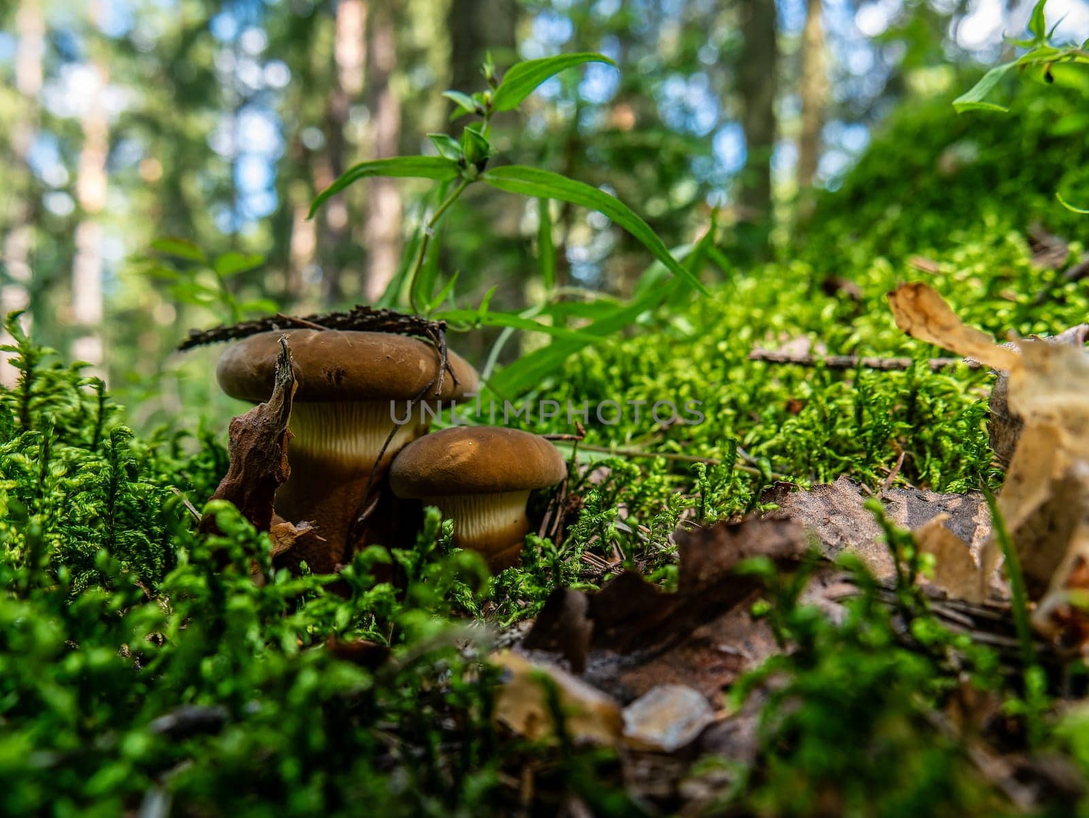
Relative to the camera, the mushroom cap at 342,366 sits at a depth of twenty centimetres.
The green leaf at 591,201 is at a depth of twenty-two centimetres.
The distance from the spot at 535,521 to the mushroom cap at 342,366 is eight centimetres.
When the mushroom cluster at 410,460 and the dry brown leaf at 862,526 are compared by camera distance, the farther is the mushroom cluster.
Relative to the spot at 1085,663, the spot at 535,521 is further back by twelve centimetres.
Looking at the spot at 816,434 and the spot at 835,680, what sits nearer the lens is the spot at 835,680.
